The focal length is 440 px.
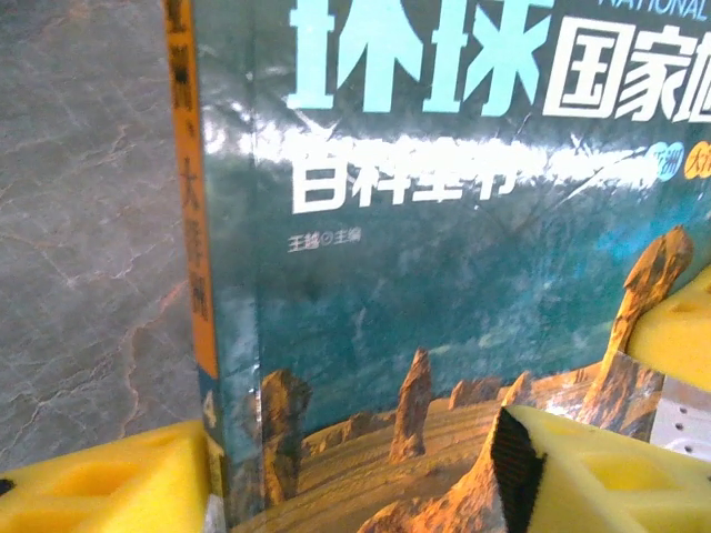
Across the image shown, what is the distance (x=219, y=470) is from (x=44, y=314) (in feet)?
0.645

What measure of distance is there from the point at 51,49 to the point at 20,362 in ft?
0.572

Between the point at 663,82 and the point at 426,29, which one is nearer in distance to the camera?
the point at 426,29

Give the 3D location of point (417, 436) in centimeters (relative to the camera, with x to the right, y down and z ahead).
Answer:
(1.5, 3.7, 9.6)

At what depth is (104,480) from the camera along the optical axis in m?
0.068

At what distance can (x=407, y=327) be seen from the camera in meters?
0.083

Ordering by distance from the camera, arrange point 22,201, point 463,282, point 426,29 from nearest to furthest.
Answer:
point 426,29 < point 463,282 < point 22,201

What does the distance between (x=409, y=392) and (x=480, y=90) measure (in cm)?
5.9

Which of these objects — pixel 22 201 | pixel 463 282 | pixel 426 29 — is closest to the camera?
pixel 426 29

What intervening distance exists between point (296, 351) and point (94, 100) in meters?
0.261

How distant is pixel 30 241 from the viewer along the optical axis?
22.1 cm

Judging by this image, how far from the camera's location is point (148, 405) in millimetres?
246

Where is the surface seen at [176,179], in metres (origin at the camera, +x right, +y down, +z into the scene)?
(-0.114, -0.058, 0.286)

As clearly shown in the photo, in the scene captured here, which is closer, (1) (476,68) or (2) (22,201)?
(1) (476,68)

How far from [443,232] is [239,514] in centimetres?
6.2

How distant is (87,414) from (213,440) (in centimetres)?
19.4

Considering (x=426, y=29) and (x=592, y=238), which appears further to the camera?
(x=592, y=238)

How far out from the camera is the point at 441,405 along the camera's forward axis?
3.83 inches

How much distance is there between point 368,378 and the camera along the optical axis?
0.082m

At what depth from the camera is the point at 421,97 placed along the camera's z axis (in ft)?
0.218

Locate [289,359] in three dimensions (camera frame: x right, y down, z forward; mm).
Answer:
(-10, 15, 70)

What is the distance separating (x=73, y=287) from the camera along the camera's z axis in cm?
23.1

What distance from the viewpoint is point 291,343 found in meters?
0.070
